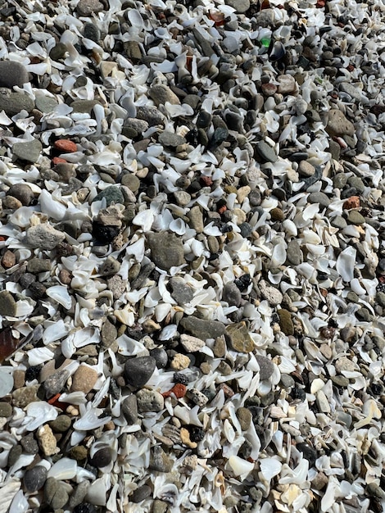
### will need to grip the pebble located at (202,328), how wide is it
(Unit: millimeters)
My estimate is 11 millimeters.

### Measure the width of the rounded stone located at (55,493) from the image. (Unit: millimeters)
It measures about 11 millimeters.

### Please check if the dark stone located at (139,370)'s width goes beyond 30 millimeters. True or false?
false

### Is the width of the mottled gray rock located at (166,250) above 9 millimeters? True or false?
true

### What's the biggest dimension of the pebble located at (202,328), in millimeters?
close to 25 millimeters

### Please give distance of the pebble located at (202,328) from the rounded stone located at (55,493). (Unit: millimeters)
My estimate is 116 millimeters.

